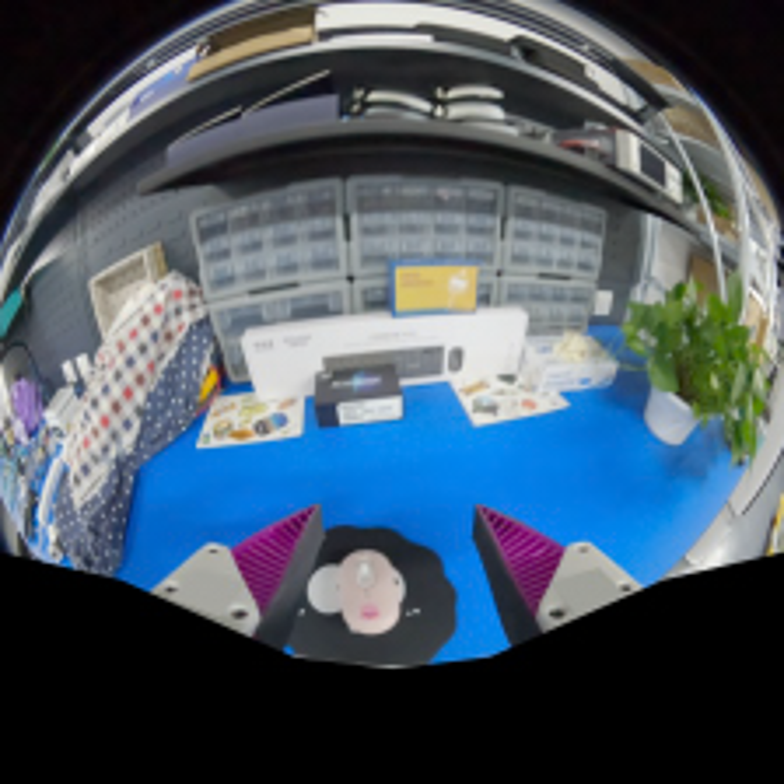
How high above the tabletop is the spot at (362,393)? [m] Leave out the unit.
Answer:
0.051
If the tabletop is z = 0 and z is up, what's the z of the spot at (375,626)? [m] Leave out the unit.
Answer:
0.033
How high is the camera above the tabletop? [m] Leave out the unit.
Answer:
0.350
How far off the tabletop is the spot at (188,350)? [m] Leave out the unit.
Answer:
0.132
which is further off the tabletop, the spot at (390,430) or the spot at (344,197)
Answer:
spot at (344,197)
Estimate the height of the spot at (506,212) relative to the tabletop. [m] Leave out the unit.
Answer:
0.330
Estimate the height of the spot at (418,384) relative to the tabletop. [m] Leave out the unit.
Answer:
0.000
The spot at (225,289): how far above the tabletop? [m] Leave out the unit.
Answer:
0.221
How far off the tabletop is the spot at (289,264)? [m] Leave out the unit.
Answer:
0.244
